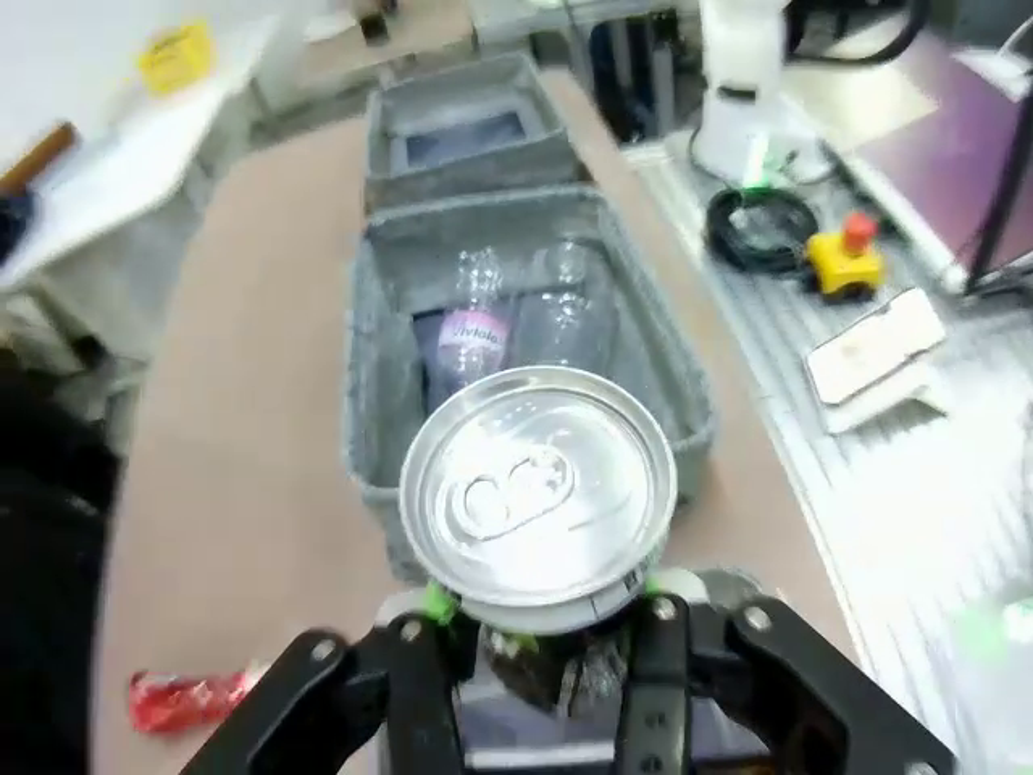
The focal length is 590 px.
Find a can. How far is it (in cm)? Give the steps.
Position in the image: (539, 480)
Opposite edges: (401, 500), (673, 500)
Apparent span = 673 - 401 = 272 px
Real span ~ 5.2 cm
Depth = focal length * real span / apparent span = 590 * 5.2 / 272 = 11.3 cm
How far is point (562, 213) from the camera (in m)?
0.504
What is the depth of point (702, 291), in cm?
50.8
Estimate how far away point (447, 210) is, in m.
0.485
